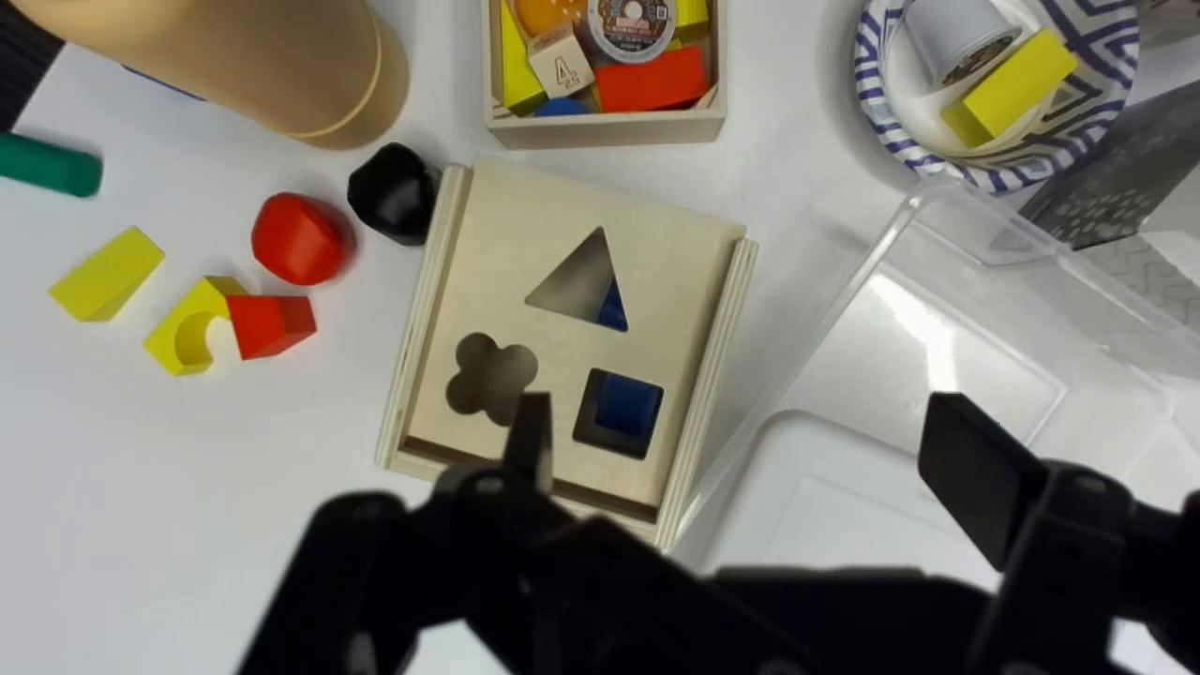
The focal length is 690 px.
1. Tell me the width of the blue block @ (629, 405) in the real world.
2.7cm
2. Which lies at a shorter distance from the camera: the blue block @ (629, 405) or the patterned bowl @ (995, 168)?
the blue block
